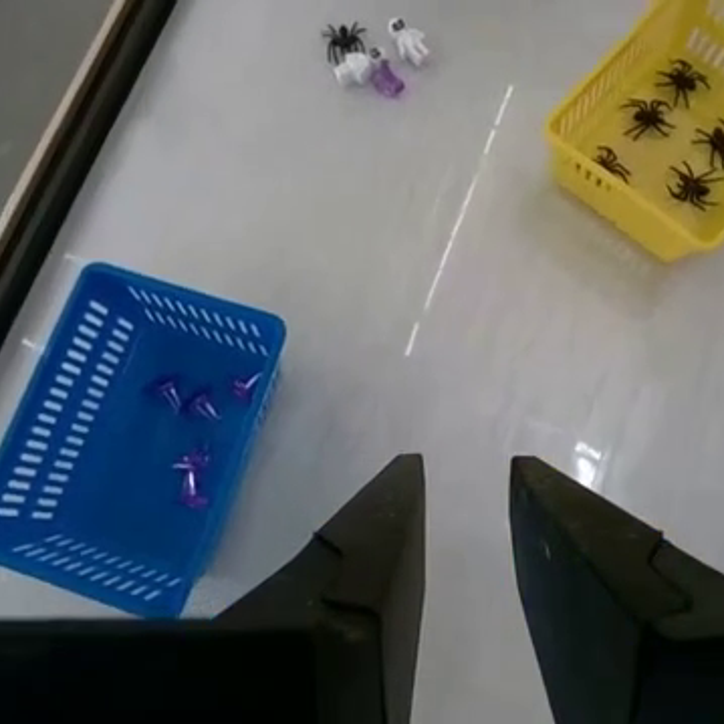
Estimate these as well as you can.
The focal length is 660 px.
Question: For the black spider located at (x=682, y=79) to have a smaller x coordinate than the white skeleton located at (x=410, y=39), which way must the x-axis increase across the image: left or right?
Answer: left

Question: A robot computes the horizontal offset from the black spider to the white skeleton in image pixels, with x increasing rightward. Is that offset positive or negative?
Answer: negative

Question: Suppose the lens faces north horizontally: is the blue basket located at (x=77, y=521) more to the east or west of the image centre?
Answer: west

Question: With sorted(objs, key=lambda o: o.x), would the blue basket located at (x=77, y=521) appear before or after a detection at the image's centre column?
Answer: before

